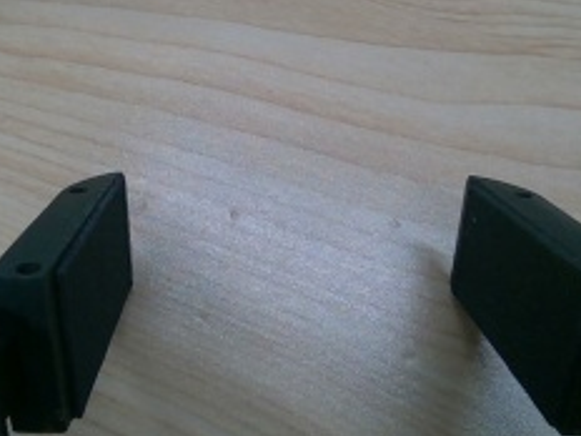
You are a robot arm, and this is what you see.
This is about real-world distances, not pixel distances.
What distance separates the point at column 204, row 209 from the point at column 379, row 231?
Approx. 3.7 centimetres.
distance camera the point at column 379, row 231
Approx. 11.4 centimetres.
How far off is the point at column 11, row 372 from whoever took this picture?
Approx. 6.4 centimetres.
